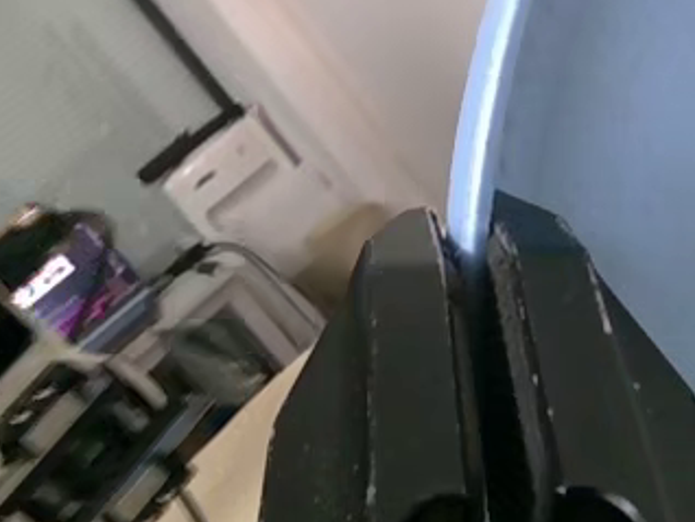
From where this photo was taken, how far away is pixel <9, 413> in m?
About 0.298 m.
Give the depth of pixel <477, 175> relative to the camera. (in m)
About 0.082 m.
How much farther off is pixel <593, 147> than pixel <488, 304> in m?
About 0.035 m.
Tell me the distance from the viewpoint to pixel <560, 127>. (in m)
About 0.110 m.
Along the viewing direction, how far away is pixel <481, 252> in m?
About 0.082 m.
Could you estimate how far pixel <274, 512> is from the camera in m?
About 0.063 m.
